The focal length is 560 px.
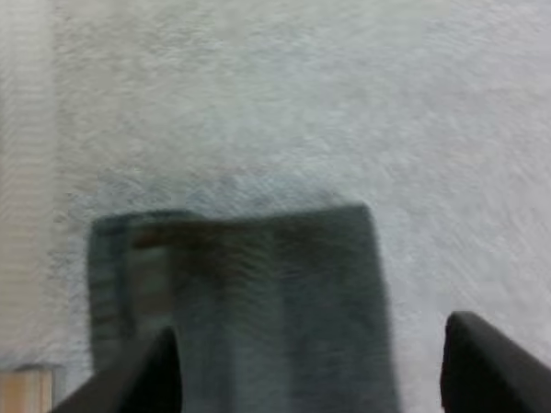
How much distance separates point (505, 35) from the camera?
0.31m

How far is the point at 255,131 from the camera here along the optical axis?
0.31 meters

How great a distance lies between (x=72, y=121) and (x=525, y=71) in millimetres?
251

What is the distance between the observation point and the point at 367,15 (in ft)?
1.03

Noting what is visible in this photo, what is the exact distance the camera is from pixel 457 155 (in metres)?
0.30

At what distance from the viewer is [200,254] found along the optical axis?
10.36 inches

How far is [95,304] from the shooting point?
0.897 feet

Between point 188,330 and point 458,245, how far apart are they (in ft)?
0.49

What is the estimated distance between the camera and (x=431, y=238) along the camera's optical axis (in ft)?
0.99

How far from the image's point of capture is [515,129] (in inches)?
11.96

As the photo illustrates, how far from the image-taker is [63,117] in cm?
31.8

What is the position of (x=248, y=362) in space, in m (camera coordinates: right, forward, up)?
(-0.012, 0.260, -0.073)

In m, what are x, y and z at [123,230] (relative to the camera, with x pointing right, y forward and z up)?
(-0.074, 0.275, -0.012)

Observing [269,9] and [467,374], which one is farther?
[269,9]

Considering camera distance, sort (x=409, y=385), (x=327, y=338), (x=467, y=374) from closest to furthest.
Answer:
(x=467, y=374), (x=327, y=338), (x=409, y=385)

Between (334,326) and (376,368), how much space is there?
27 millimetres

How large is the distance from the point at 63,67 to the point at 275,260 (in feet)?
0.55

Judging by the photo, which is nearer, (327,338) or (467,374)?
(467,374)

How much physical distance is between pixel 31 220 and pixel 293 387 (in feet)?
0.56

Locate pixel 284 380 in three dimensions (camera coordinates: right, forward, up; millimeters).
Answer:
(4, 257, -80)

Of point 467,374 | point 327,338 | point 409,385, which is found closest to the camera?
point 467,374

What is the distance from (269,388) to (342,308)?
50mm

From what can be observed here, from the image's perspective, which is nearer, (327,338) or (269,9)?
(327,338)
